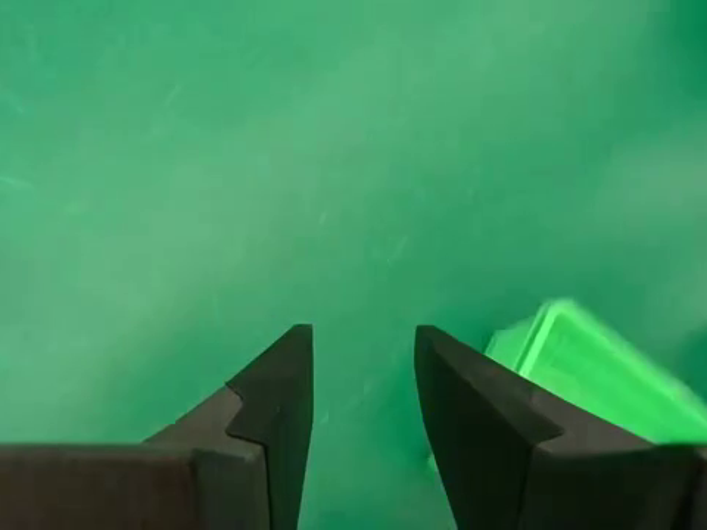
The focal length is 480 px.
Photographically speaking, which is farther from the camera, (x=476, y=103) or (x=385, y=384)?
(x=476, y=103)

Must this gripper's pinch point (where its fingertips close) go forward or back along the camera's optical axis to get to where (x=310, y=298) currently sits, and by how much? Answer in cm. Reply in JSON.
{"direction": "forward", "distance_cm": 13.4}

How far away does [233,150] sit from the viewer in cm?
24.4

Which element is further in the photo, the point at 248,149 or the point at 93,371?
the point at 248,149

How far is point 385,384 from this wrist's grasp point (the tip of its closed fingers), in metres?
0.15

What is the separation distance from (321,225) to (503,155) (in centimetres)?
12.6

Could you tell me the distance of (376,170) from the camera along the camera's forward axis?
10.60 inches

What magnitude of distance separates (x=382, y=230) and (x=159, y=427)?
149mm

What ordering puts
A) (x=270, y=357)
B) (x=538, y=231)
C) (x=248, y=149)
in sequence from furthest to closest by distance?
(x=538, y=231), (x=248, y=149), (x=270, y=357)

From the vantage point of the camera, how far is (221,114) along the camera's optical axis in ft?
0.81

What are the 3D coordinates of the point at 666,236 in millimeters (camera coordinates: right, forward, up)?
(212, 337, 19)

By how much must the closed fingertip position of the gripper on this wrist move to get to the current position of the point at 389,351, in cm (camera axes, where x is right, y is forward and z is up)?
(1.6, 14.4, -2.6)

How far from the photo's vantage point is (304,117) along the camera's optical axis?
0.856 ft

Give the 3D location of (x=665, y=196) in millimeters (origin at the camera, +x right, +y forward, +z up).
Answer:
(214, 342, 47)

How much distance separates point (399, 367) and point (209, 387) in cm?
9.8

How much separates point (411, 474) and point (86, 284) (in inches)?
7.31

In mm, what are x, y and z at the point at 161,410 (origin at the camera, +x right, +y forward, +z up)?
(-88, 212, -67)

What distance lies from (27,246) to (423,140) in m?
0.21

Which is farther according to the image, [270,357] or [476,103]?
[476,103]

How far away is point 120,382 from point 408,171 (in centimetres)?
18.6

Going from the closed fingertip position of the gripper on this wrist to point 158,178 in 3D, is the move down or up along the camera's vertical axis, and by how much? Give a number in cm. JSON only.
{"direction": "up", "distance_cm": 6.2}

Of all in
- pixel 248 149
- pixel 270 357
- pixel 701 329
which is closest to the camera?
pixel 270 357

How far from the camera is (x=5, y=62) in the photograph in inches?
8.43

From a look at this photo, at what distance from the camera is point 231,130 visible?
246 mm

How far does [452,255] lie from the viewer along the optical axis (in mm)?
276

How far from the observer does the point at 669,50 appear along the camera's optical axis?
369 mm

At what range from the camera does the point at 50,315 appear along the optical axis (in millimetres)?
203
